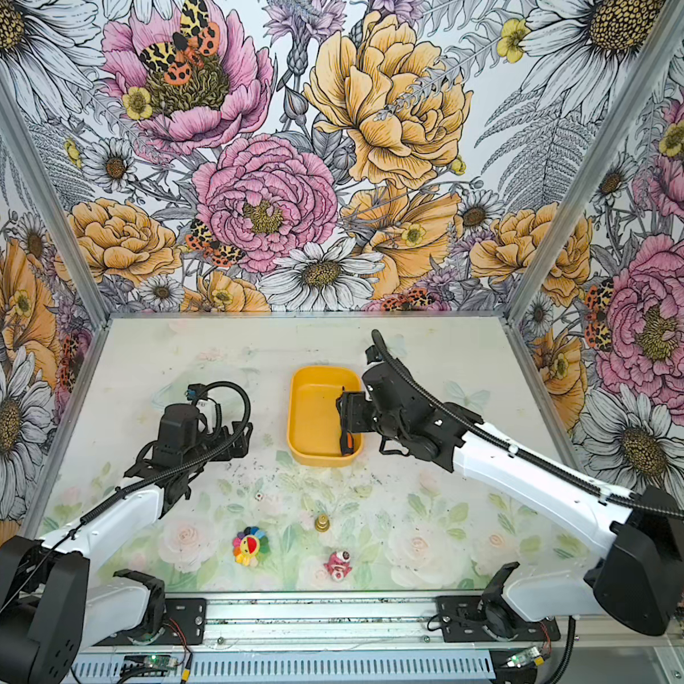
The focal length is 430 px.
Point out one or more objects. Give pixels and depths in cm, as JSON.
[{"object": "rainbow flower toy", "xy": [251, 545], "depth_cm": 82.5}, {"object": "pink figurine toy", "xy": [338, 567], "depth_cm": 77.4}]
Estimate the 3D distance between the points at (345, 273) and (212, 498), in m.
0.667
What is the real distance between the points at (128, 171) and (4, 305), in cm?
38.3
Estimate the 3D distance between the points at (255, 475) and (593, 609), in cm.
60.7
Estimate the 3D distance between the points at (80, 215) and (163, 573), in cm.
81.8
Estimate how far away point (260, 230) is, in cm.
106.9
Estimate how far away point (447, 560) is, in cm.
82.8
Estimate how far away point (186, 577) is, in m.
0.805
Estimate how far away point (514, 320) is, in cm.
127.6
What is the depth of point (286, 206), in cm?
102.3
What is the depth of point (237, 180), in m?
0.977
